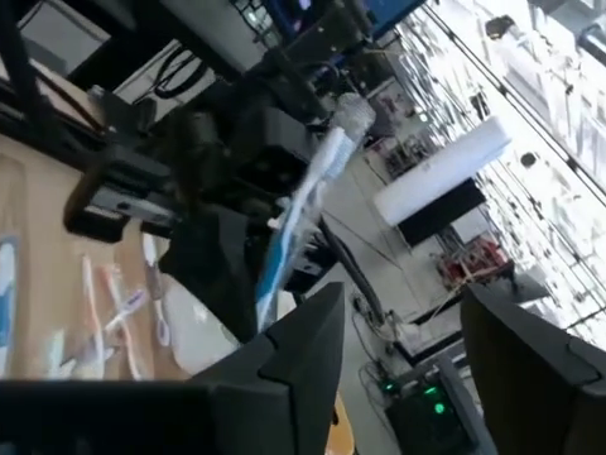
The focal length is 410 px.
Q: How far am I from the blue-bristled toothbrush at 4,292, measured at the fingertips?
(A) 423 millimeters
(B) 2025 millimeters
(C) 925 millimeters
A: A
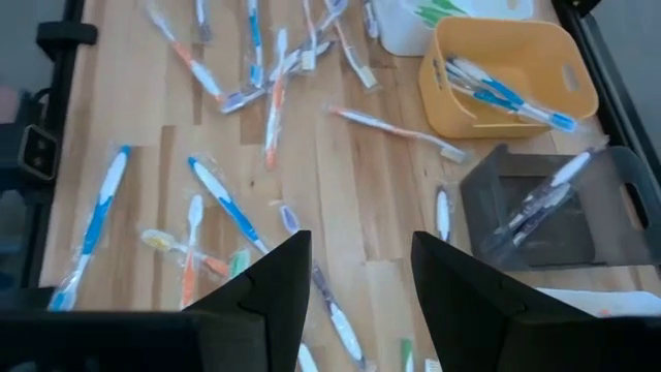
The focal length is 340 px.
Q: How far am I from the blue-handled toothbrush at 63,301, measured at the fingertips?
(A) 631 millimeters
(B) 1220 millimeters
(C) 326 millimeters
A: C
